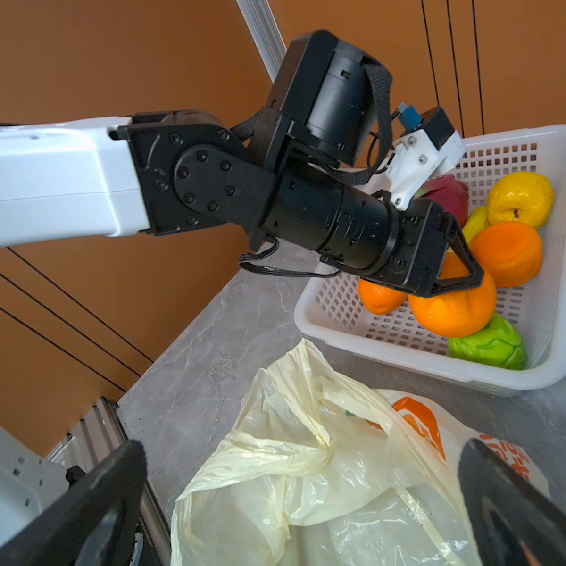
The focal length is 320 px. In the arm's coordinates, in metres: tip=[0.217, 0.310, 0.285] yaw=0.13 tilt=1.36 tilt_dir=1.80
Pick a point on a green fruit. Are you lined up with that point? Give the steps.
Green fruit: pixel (489, 343)
Going straight down, the gripper lands: below the picture
Error right in the picture: about 0.101 m
Error up in the picture: about 0.146 m
Picture right, in the arm's axes = (cos(yaw), sin(yaw)) = (cos(0.13), sin(0.13)) = (0.992, 0.130)
Picture up, in the arm's axes = (-sin(yaw), cos(yaw)) = (-0.130, 0.992)
Move = error right * picture right + error up * picture up = 0.101 * (0.992, 0.130) + 0.146 * (-0.130, 0.992) = (0.081, 0.158) m
New position = tip + move = (0.217, 0.310) + (0.081, 0.158) = (0.298, 0.468) m
Length of the move = sqrt(0.081^2 + 0.158^2) = 0.178 m
Lined up (within 0.02 m)? 0.178 >= 0.02, so no
